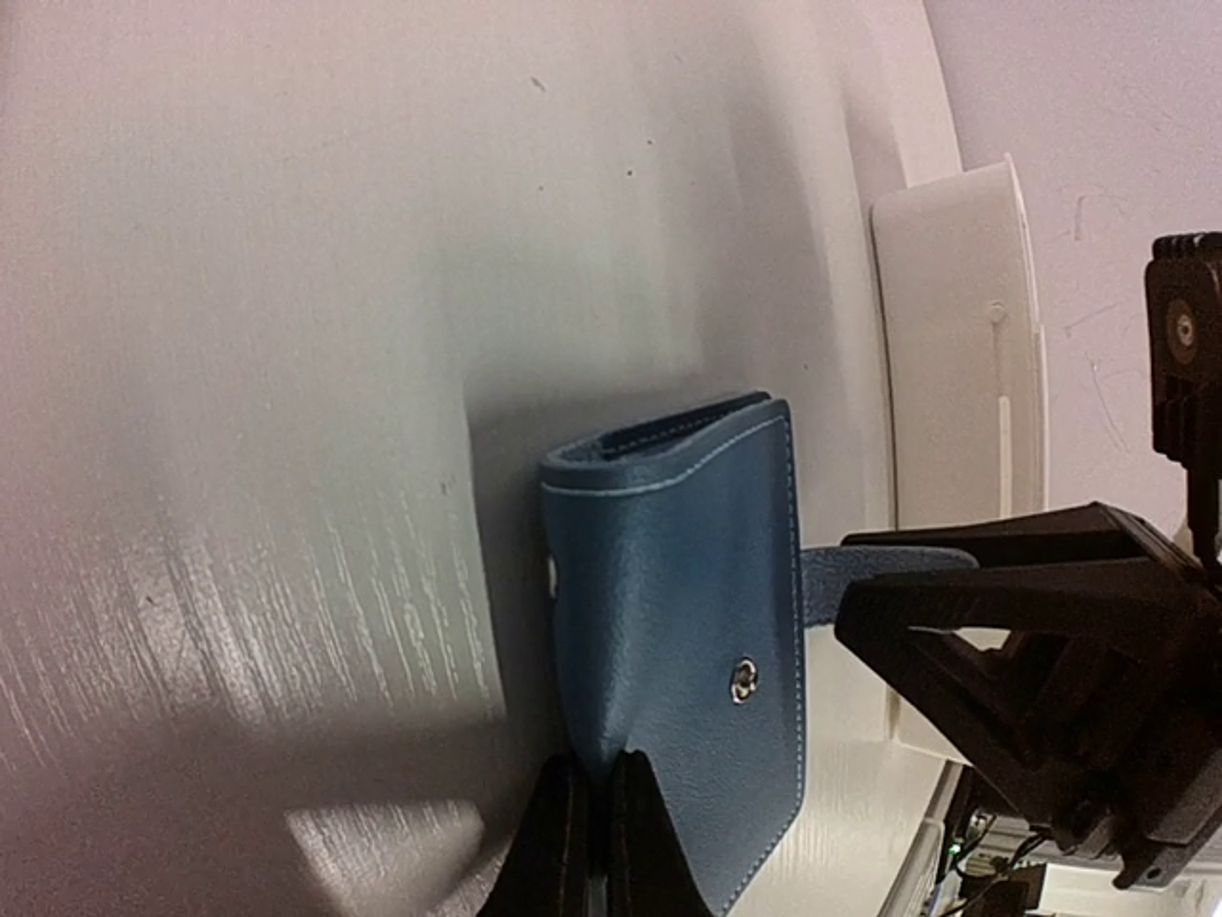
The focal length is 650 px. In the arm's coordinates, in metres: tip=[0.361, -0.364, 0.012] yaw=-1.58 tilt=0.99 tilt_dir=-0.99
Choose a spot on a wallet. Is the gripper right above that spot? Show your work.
Wallet: pixel (690, 587)
Spot straight below the gripper: (558, 772)
Error right in the image ≈ 0.013 m
Error up in the image ≈ 0.031 m
Image right, in the arm's axes = (cos(yaw), sin(yaw)) = (cos(-1.58), sin(-1.58)) = (-0.009, -1.000)
Image up, in the arm's axes = (-sin(yaw), cos(yaw)) = (1.000, -0.009)
Move = error right * image right + error up * image up = 0.013 * (-0.009, -1.000) + 0.031 * (1.000, -0.009) = (0.031, -0.013) m
New position = tip + move = (0.361, -0.364) + (0.031, -0.013) = (0.392, -0.377) m
Length of the move = sqrt(0.031^2 + (-0.013)^2) = 0.034 m
Lined up (within 0.02 m)? 0.034 >= 0.02, so no
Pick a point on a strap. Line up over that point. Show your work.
Strap: pixel (829, 568)
Spot straight below the gripper: (558, 772)
Error right in the image ≈ 0.071 m
Error up in the image ≈ 0.028 m
Image right, in the arm's axes = (cos(yaw), sin(yaw)) = (cos(-1.58), sin(-1.58)) = (-0.009, -1.000)
Image up, in the arm's axes = (-sin(yaw), cos(yaw)) = (1.000, -0.009)
Move = error right * image right + error up * image up = 0.071 * (-0.009, -1.000) + 0.028 * (1.000, -0.009) = (0.027, -0.071) m
New position = tip + move = (0.361, -0.364) + (0.027, -0.071) = (0.388, -0.435) m
Length of the move = sqrt(0.027^2 + (-0.071)^2) = 0.076 m
Lined up before moving (within 0.02 m)? 0.076 >= 0.02, so no
